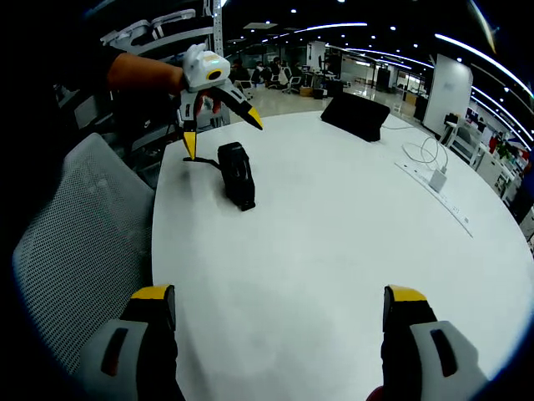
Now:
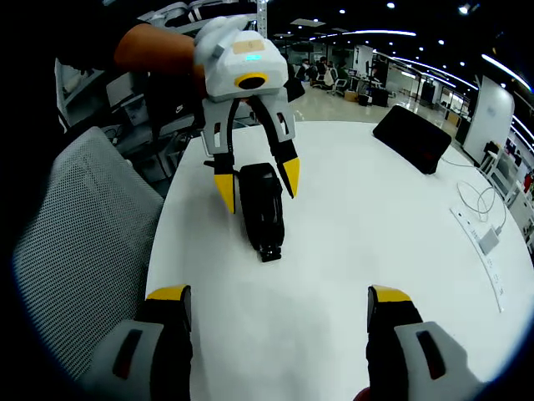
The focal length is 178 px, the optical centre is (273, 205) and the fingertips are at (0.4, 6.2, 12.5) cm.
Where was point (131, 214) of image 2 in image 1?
[127, 208]
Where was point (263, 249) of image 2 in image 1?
[241, 202]
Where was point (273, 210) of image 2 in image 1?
[244, 169]
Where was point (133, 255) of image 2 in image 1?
[131, 246]
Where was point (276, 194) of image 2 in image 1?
[245, 158]
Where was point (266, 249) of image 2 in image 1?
[243, 201]
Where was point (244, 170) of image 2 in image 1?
[220, 148]
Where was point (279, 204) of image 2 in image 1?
[248, 166]
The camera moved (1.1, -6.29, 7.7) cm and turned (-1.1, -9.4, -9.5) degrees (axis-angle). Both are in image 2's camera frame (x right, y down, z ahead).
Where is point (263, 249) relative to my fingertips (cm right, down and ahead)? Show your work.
Same point in image 1: (241, 202)
Lens distortion: small
Corrected for the turn = (241, 202) rotated by (1.1, 9.4, 9.5) degrees = (272, 196)
Parallax in y = 196 − 249 = -53 px
Pixels from centre = 196 − 205 = -9 px
Depth = (focal length × move down − pixels from centre × move ahead) ÷ parallax = (178 × (-6.29) − (-9) × 7.7) ÷ (-53) = (-1119.62 − (-69.3)) ÷ (-53) = -1050.32 ÷ (-53) = 19.8 cm
Right of the camera = (x − centre x) × depth ÷ focal length = (263 − 273) × 19.8 ÷ 178 = -1.1 cm
Down from the camera = (y − centre y) × depth ÷ focal length = (249 − 205) × 19.8 ÷ 178 = 4.9 cm
Offset = (right, down, depth) − fingertips = (-1.1, 4.9, 19.8) − (0.4, 6.2, 12.5) = (-1.5, -1.3, 7.3) cm
Between the fingers? no
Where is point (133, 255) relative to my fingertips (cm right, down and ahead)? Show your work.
Same point in image 1: (131, 246)
Lens distortion: too large to triangulate
Estimated depth ≈ 19.9 cm
Right of the camera ≈ -21.1 cm
Down from the camera ≈ 7.5 cm
Offset = (right, down, depth) − fingertips = (-21.1, 7.5, 19.9) − (0.4, 6.2, 12.5) = (-21.5, 1.3, 7.4) cm
Between the fingers? no
